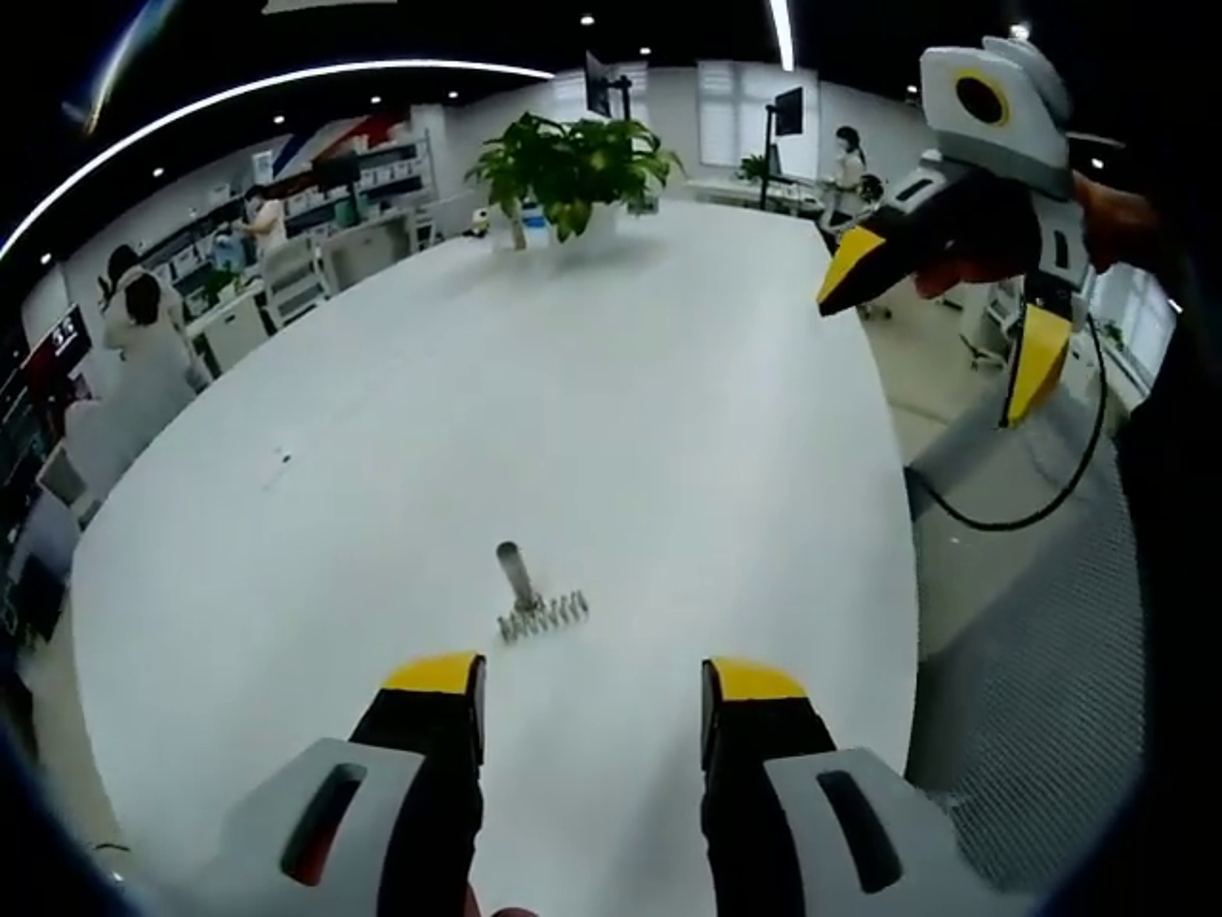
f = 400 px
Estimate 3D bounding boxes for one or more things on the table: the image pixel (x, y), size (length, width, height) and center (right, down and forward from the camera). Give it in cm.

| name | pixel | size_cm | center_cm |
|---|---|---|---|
| metal bolt | [508, 554] | [1.1, 1.1, 5.7] | [-4.8, 6.7, 20.5] |

